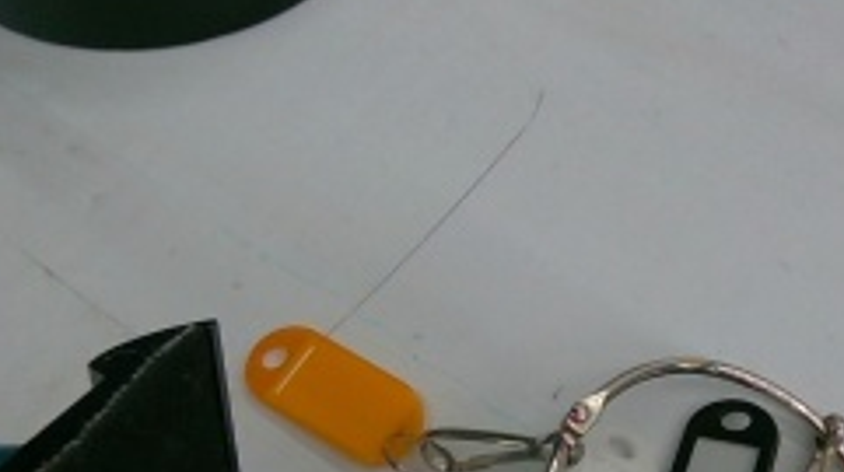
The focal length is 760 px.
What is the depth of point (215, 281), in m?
0.200
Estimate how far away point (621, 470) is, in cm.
17.8
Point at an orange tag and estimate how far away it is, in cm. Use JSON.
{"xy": [313, 379], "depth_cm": 18.4}
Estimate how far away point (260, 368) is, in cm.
18.6
